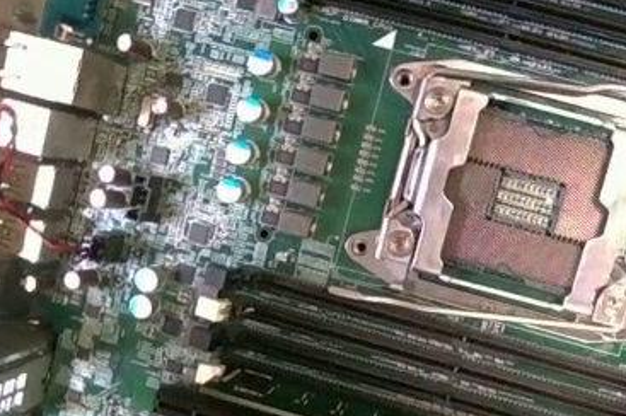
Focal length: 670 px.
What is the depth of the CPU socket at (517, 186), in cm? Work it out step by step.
True size ≈ 7.4 cm
Edge pixels: (497, 313), (534, 79)
Size in the image = √((534 - 497)² + (313 - 79)²) = 237 px
Distance from the camera = focal length · true size / size in the image = 670 · 7.4 / 237 = 20.9 cm
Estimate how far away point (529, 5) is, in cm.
20.5
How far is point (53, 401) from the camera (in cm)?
23.6
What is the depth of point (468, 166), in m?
0.21
